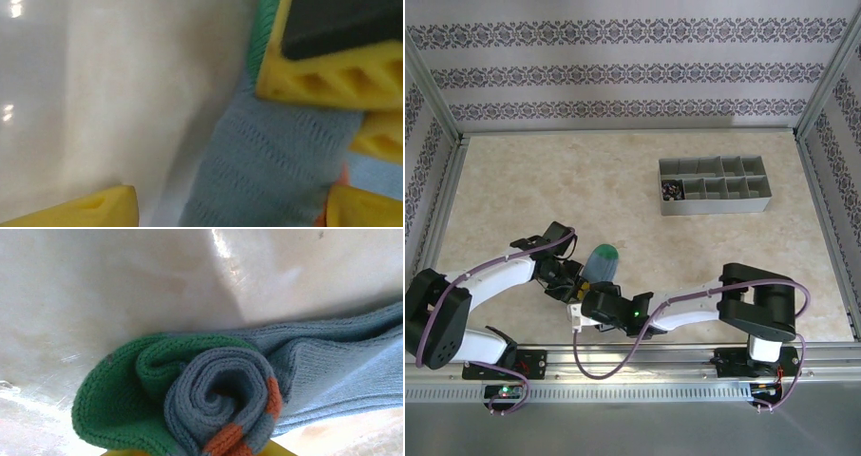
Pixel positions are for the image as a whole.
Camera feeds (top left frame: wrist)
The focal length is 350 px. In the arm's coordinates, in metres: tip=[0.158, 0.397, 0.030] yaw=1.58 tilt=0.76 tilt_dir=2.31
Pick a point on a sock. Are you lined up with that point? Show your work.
Sock: at (257, 183)
Spot straight below the gripper: (233, 203)
Error right in the picture ≈ 0.004 m
Error up in the picture ≈ 0.006 m
Picture right, in the arm's axes = (cos(yaw), sin(yaw)) = (cos(1.58), sin(1.58)) = (-0.009, 1.000)
Picture up, in the arm's axes = (-sin(yaw), cos(yaw)) = (-1.000, -0.009)
Move = error right * picture right + error up * picture up = 0.004 * (-0.009, 1.000) + 0.006 * (-1.000, -0.009) = (-0.006, 0.004) m
Goal = tip + move = (0.158, 0.397) + (-0.006, 0.004) = (0.152, 0.401) m
Distance to move = sqrt((-0.006)^2 + 0.004^2) = 0.007 m
Lined up (within 0.02 m)? 0.007 < 0.02, so yes
